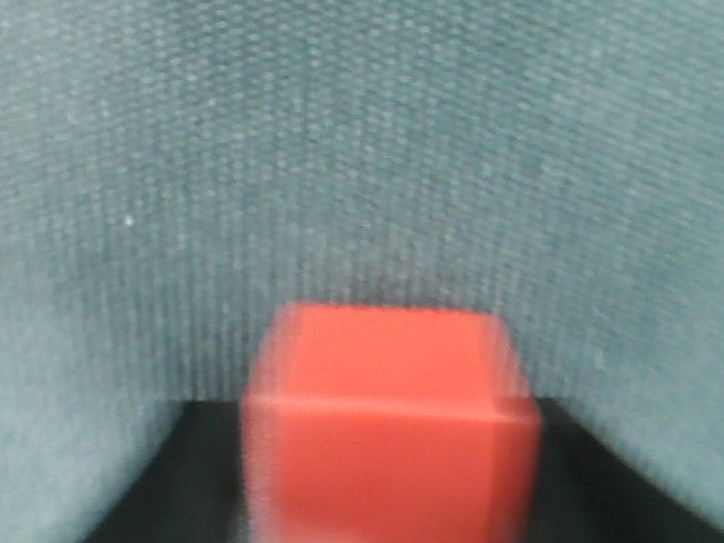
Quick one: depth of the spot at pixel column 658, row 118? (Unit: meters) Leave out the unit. 0.104
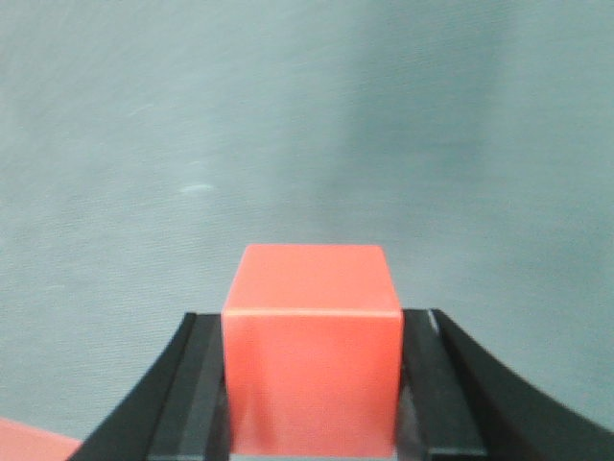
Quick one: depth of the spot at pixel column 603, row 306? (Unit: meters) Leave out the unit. 0.201
